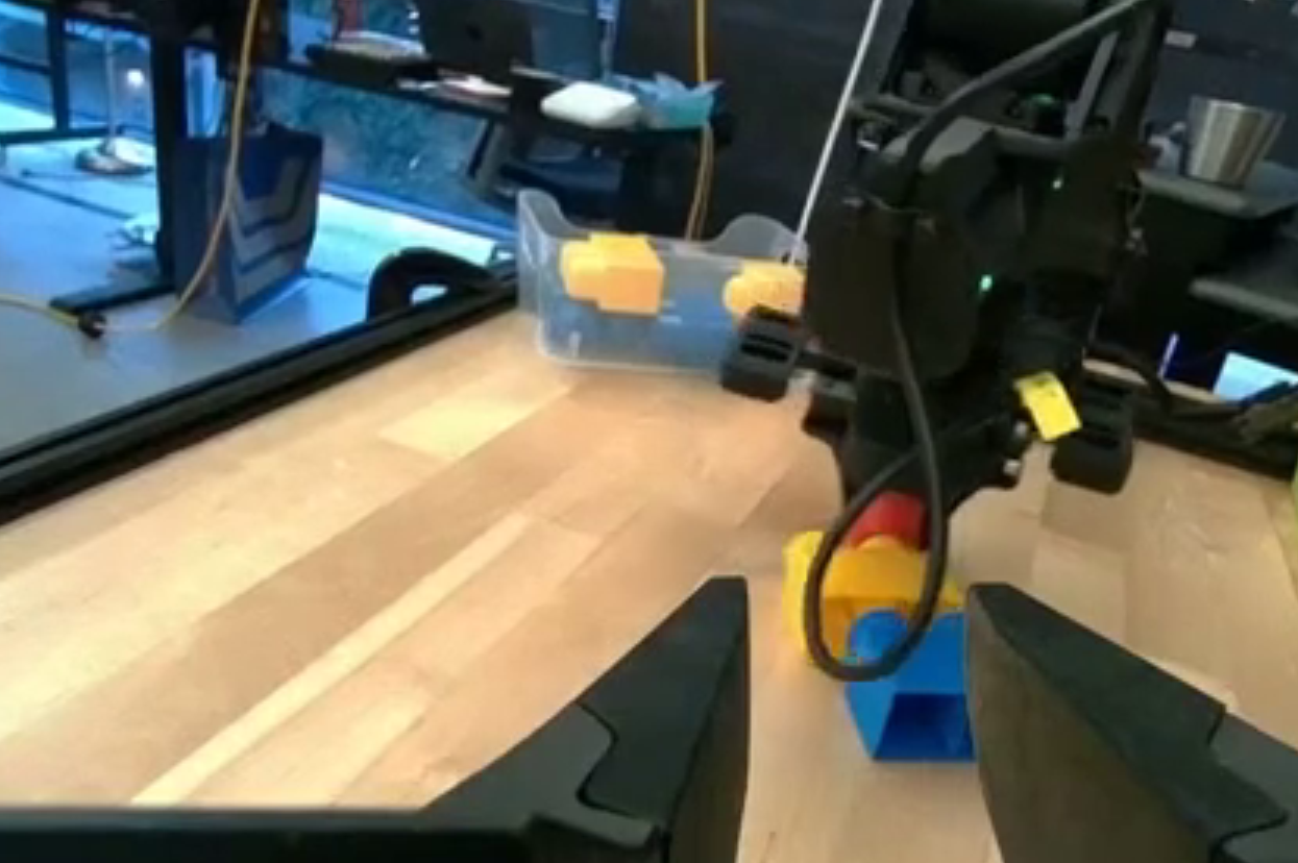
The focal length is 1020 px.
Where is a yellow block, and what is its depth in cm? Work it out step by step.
Pixel: (611, 267)
Edge pixels: (561, 275), (664, 275)
Size in the image = 664 - 561 = 103 px
Real size ~ 6.3 cm
Depth = focal length * real size / size in the image = 1020 * 6.3 / 103 = 62.4 cm
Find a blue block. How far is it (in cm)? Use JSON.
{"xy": [908, 708], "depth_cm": 37.0}
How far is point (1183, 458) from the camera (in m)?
0.70
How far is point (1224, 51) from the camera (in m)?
1.21
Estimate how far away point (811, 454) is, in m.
0.59
